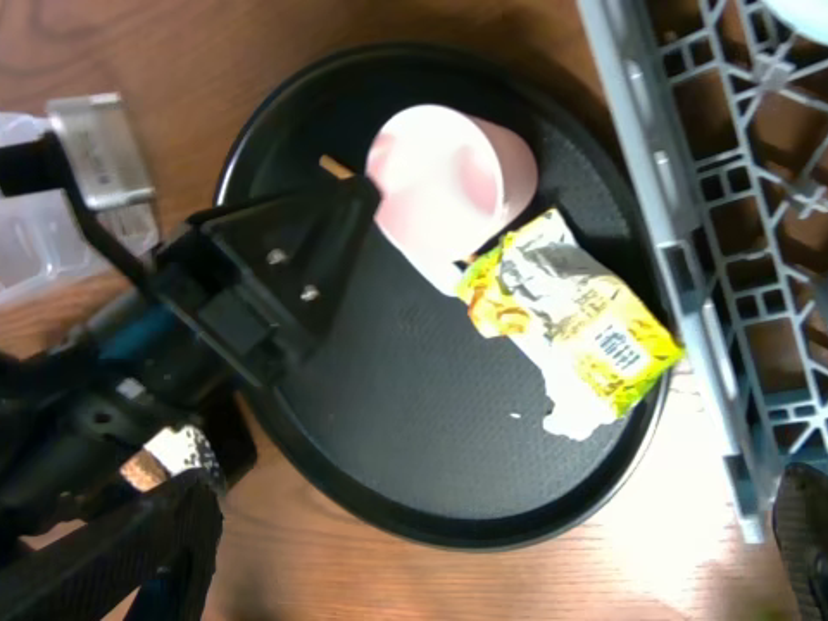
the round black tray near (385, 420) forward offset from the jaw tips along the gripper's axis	0.292 meters
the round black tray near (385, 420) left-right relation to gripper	left
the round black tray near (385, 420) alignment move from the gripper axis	left: 0.090 meters and down: 0.192 meters
